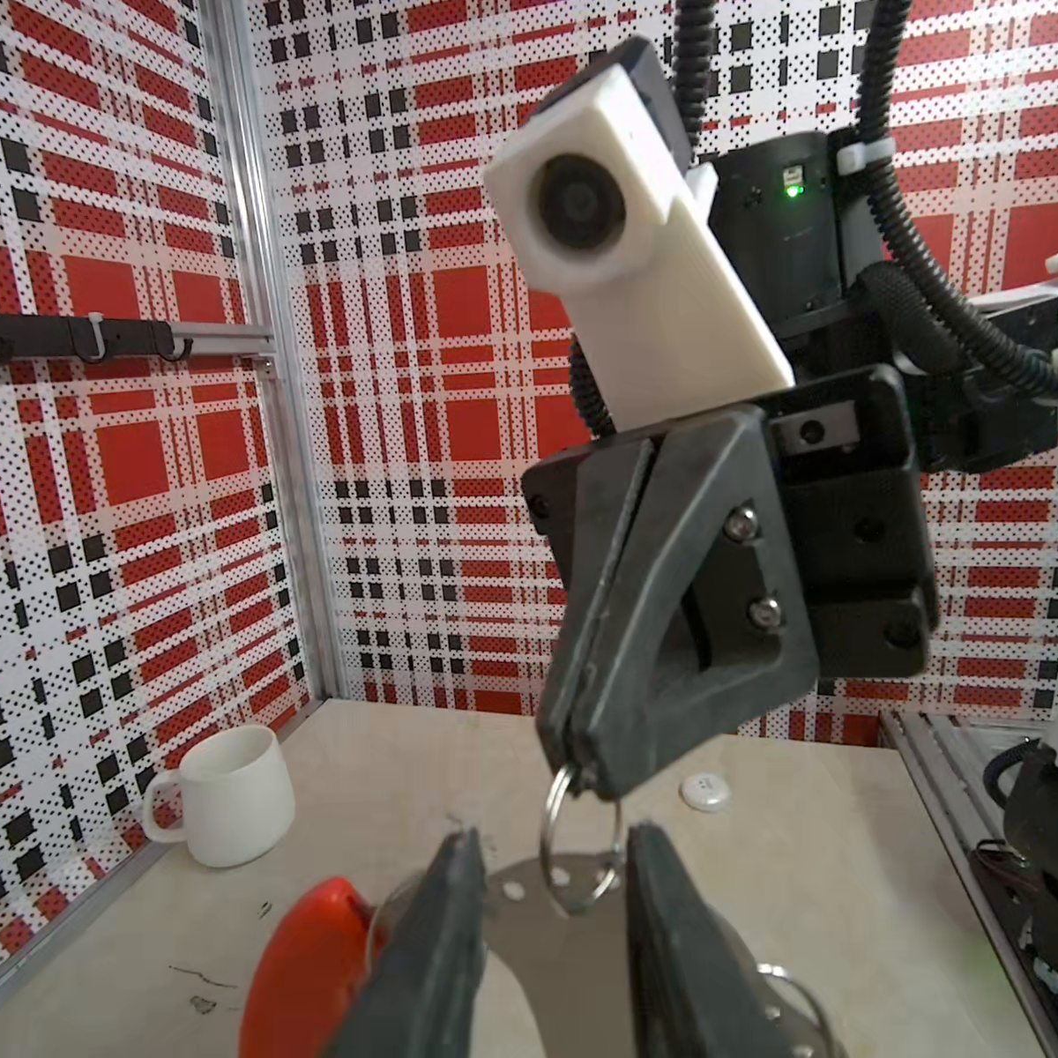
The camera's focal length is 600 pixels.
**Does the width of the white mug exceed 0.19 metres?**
No.

